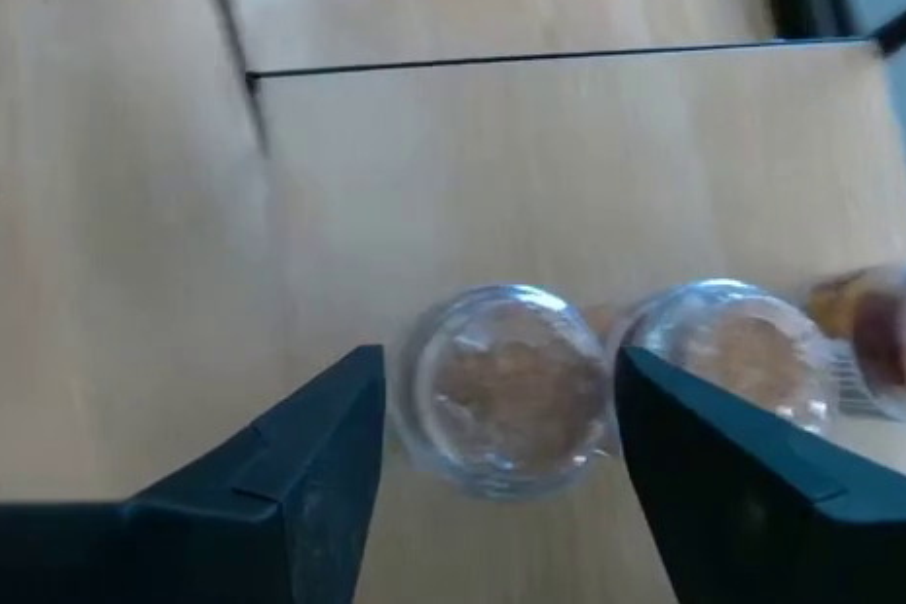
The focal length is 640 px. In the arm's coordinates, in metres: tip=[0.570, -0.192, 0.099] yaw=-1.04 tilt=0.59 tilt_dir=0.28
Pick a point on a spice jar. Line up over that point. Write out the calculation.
Spice jar: at (503, 377)
Going straight down, the gripper lands at: (504, 371)
Gap right in the picture ≈ -0.002 m
Gap up in the picture ≈ -0.001 m
Picture right, in the arm's axes = (cos(yaw), sin(yaw)) = (cos(-1.04), sin(-1.04)) = (0.506, -0.862)
Picture up, in the arm's axes = (-sin(yaw), cos(yaw)) = (0.862, 0.506)
Move = gap right * picture right + gap up * picture up = -0.002 * (0.506, -0.862) + (-0.001) * (0.862, 0.506) = (-0.002, 0.001) m
Goal = tip + move = (0.570, -0.192) + (-0.002, 0.001) = (0.568, -0.191) m
Distance to move = sqrt((-0.002)^2 + 0.001^2) = 0.002 m
Lined up before the move (within 0.02 m)? 0.002 < 0.02, so yes
